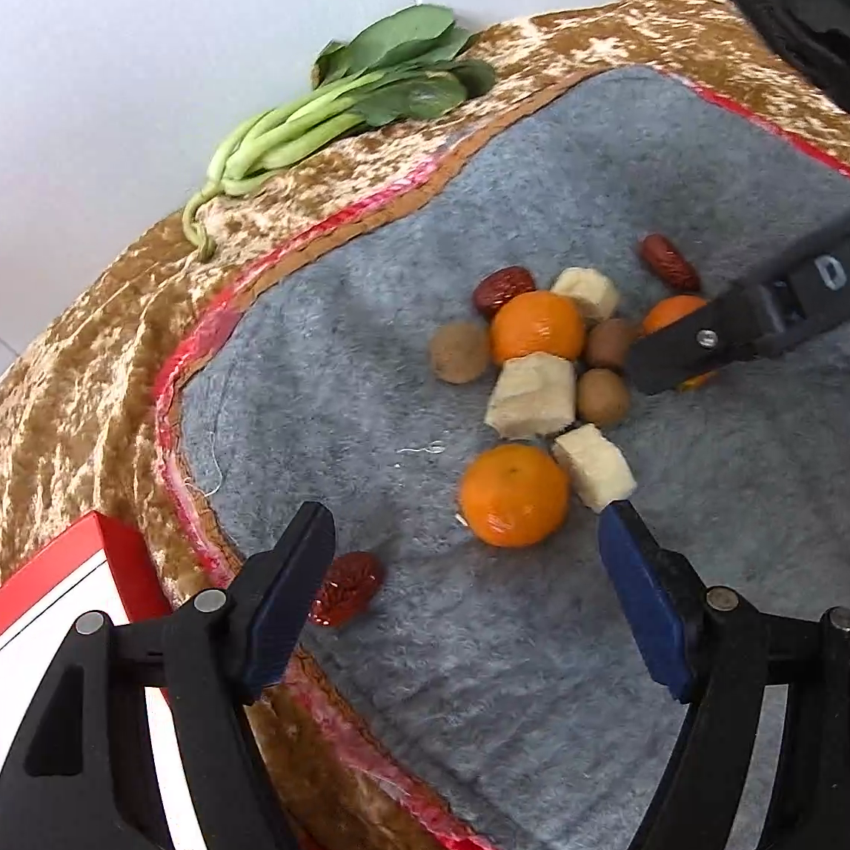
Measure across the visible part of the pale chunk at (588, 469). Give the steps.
Actual size ≈ 1.9 cm
Edge pixels: (571, 480), (621, 451)
Size in pixels = √((621 − 571)² + (480 − 451)²) = 58 px
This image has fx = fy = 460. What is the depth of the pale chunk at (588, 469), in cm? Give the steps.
Depth = focal length × actual size / size in pixels = 460 × 1.9 / 58 = 15.1 cm
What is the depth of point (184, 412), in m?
0.163
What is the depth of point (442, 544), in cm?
14.8
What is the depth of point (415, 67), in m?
0.223
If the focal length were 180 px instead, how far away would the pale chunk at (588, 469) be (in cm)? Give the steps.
Depth = focal length × actual size / size in pixels = 180 × 1.9 / 58 = 5.9 cm
